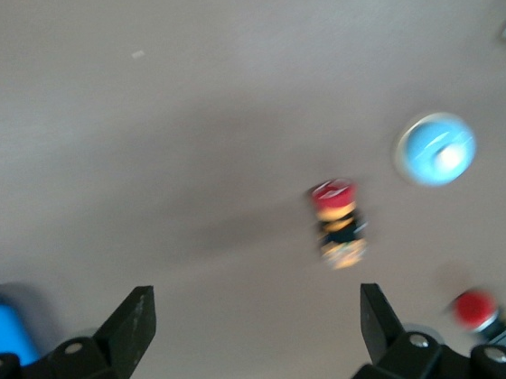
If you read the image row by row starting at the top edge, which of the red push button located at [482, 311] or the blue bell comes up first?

the blue bell

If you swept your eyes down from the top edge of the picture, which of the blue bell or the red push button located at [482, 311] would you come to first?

the blue bell

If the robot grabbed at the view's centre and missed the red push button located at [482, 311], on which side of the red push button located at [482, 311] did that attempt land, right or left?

left

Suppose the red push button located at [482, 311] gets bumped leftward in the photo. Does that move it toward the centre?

yes

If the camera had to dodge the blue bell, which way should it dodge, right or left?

left

